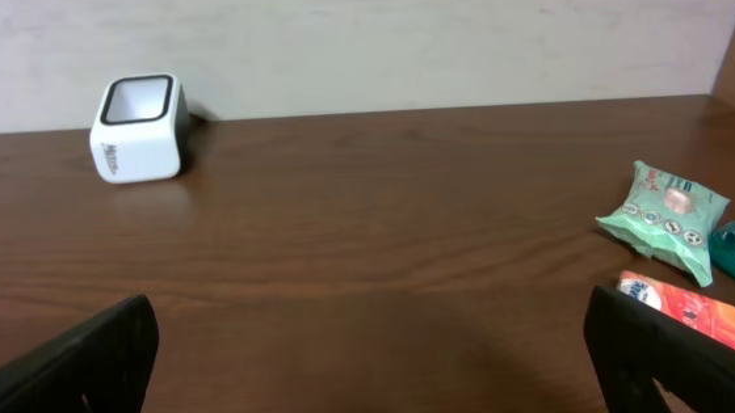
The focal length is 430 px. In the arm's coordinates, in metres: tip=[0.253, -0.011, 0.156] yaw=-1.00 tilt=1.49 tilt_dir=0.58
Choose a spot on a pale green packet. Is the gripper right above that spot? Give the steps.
Pale green packet: pixel (668, 215)
Spot straight below the gripper: below the picture
Error right in the picture ≈ 0.236 m
Error up in the picture ≈ 0.217 m
Picture right, in the arm's axes = (cos(yaw), sin(yaw)) = (cos(-1.00), sin(-1.00)) = (0.540, -0.841)
Picture up, in the arm's axes = (-sin(yaw), cos(yaw)) = (0.841, 0.540)
Move = error right · picture right + error up · picture up = 0.236 · (0.540, -0.841) + 0.217 · (0.841, 0.540) = (0.310, -0.081) m
New position = tip + move = (0.253, -0.011) + (0.310, -0.081) = (0.563, -0.092) m
Distance to move = √(0.310² + (-0.081)²) = 0.320 m
Lined up (within 0.02 m)? 0.320 ≥ 0.02, so no
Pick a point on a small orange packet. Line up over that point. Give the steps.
Small orange packet: pixel (729, 323)
Spot straight below the gripper: below the picture
Error right in the picture ≈ 0.213 m
Error up in the picture ≈ 0.115 m
Picture right, in the arm's axes = (cos(yaw), sin(yaw)) = (cos(-1.00), sin(-1.00)) = (0.540, -0.841)
Picture up, in the arm's axes = (-sin(yaw), cos(yaw)) = (0.841, 0.540)
Move = error right · picture right + error up · picture up = 0.213 · (0.540, -0.841) + 0.115 · (0.841, 0.540) = (0.212, -0.117) m
New position = tip + move = (0.253, -0.011) + (0.212, -0.117) = (0.465, -0.128) m
Distance to move = √(0.212² + (-0.117)²) = 0.242 m
Lined up before moving (within 0.02 m)? 0.242 ≥ 0.02, so no
